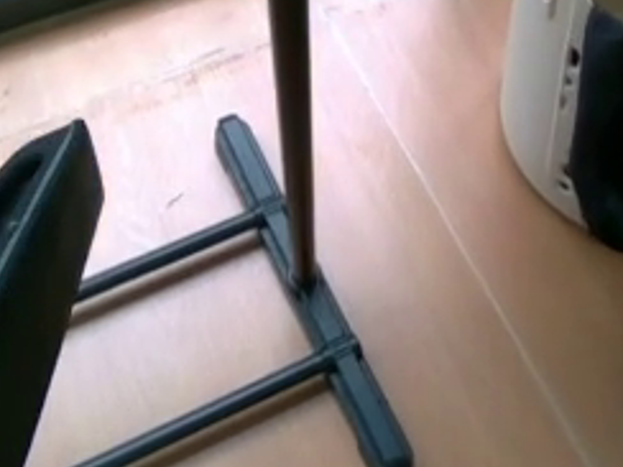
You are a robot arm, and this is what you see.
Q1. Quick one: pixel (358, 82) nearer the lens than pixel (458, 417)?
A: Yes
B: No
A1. B

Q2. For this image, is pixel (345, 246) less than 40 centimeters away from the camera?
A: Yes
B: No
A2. B

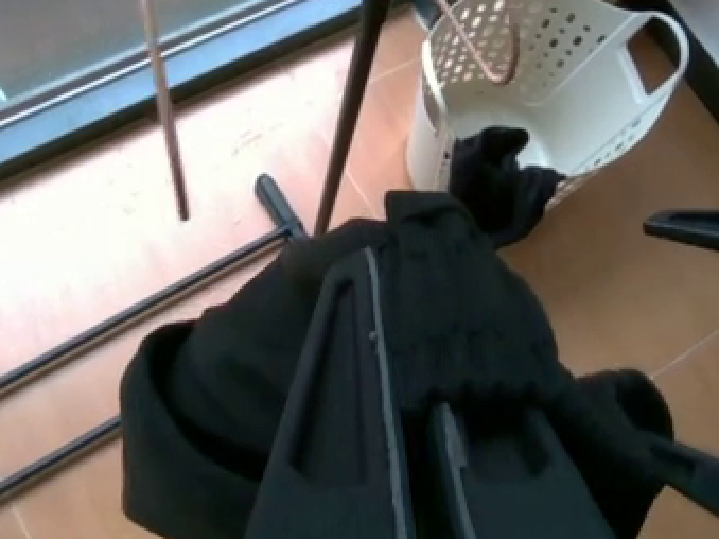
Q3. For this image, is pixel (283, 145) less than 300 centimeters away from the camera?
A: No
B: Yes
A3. B

